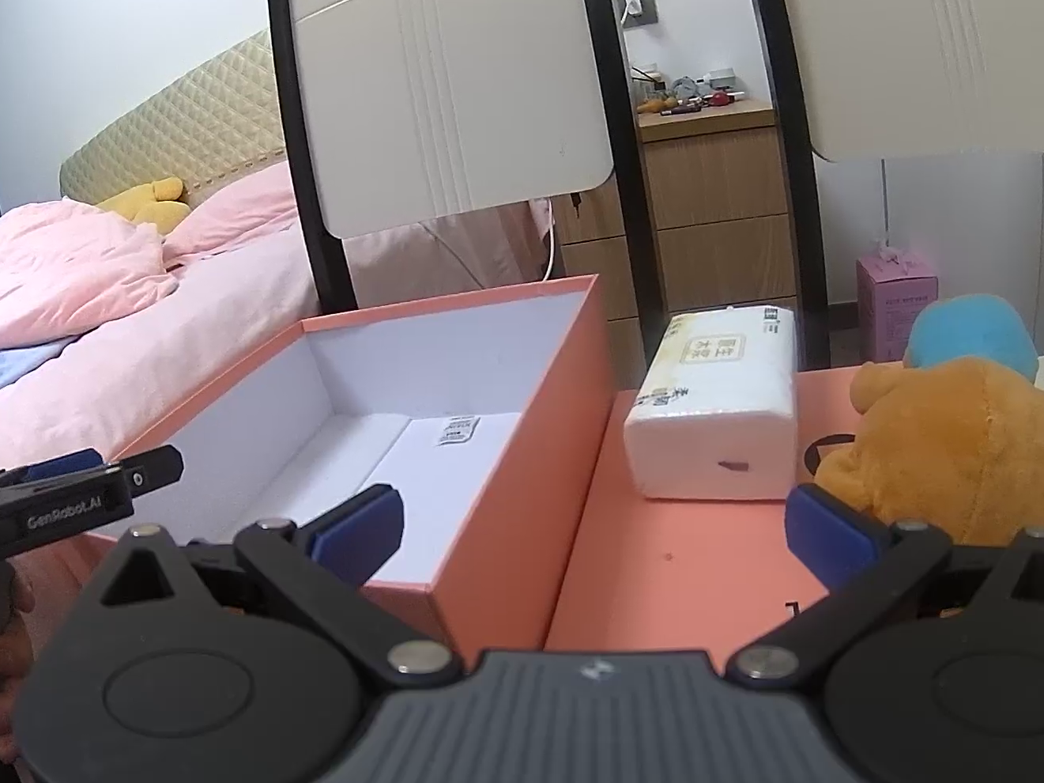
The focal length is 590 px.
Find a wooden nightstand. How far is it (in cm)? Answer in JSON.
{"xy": [716, 172], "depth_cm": 88.0}
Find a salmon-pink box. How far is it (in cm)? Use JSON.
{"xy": [474, 403], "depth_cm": 52.5}
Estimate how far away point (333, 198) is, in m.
0.52
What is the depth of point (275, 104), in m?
1.24
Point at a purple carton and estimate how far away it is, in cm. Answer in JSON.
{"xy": [895, 281], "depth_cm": 101.3}
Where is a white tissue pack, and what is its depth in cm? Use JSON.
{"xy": [711, 425], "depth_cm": 28.3}
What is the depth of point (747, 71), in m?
1.18
